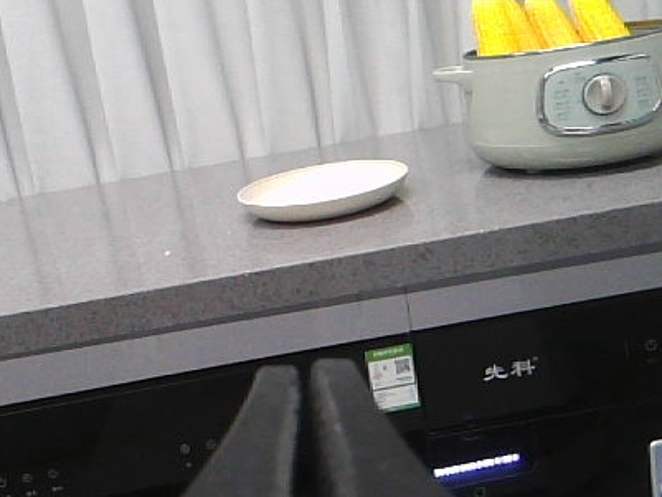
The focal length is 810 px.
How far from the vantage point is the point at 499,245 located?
749 millimetres

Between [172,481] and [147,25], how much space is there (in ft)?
2.587

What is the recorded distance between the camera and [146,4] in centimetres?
129.5

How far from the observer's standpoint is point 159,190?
120.0 centimetres

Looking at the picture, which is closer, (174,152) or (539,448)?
(539,448)

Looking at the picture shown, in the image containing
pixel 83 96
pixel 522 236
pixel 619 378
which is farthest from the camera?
pixel 83 96

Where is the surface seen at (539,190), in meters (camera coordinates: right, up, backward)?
(0.212, 0.059, -0.844)

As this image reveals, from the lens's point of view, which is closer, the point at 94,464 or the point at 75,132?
the point at 94,464

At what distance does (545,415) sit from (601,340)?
91 mm

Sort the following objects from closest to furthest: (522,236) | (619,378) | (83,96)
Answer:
(522,236) → (619,378) → (83,96)

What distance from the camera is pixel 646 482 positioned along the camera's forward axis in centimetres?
84.2

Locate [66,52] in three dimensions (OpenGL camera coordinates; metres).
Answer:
(-0.431, 0.321, -1.311)

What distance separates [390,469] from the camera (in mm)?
88

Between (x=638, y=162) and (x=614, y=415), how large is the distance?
26.9 centimetres

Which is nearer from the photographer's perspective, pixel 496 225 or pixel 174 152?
pixel 496 225

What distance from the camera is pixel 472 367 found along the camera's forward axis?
794mm

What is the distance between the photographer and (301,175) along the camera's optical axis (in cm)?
101.2

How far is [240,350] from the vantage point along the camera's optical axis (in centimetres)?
76.7

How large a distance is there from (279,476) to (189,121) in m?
1.287

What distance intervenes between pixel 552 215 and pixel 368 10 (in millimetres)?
677

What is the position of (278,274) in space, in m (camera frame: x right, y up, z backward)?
(-0.048, -0.024, -0.742)

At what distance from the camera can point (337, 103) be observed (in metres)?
1.339

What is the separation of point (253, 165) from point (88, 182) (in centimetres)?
29.8
